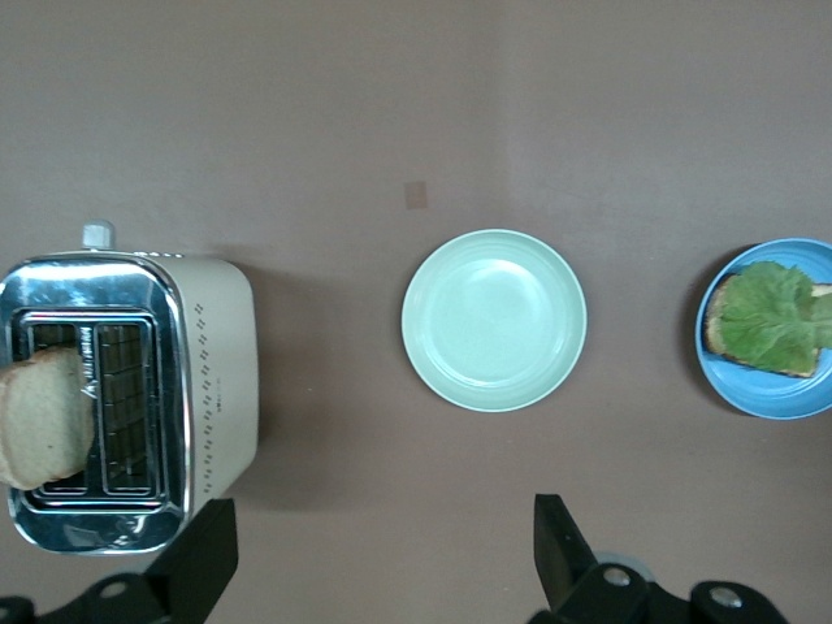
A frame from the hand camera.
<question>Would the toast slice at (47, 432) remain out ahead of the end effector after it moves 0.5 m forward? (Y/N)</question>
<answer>N</answer>
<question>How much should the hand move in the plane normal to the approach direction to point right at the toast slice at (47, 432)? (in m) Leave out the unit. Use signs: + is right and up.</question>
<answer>[-0.281, -0.047]</answer>
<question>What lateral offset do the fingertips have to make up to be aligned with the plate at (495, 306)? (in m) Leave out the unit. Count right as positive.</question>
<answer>0.094</answer>
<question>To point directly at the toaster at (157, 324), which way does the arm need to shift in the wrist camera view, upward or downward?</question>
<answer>up</answer>
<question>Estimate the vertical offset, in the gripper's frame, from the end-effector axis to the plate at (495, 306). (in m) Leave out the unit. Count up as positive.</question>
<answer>0.040</answer>
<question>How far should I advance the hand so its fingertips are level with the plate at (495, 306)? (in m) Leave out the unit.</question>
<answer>0.401</answer>
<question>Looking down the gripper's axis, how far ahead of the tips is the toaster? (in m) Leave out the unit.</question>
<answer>0.231</answer>
